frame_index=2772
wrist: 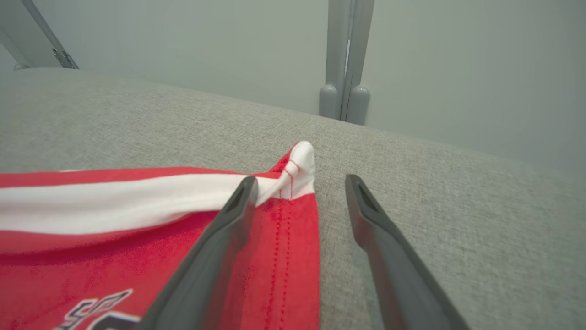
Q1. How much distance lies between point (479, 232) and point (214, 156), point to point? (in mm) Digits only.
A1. 173

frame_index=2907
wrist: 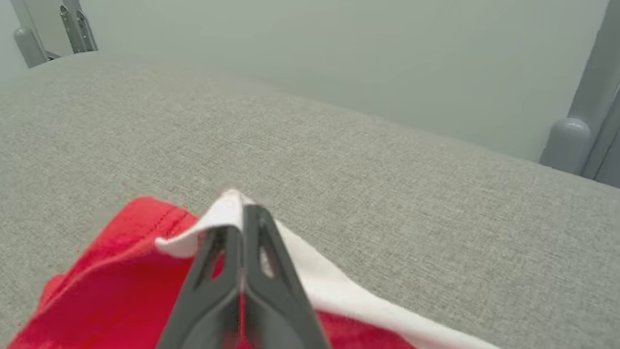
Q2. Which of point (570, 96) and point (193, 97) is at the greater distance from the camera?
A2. point (570, 96)

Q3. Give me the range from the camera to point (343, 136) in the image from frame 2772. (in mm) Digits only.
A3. 185

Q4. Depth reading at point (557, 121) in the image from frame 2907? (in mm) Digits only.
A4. 579

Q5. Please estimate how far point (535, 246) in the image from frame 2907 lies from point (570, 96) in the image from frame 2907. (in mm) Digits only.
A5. 363

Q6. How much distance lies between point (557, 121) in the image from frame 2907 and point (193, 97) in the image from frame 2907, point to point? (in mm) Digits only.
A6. 426

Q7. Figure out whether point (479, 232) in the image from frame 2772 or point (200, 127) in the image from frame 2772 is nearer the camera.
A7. point (479, 232) in the image from frame 2772

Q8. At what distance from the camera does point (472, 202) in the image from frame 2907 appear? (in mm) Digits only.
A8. 289

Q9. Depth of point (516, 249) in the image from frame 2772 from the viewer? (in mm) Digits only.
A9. 114

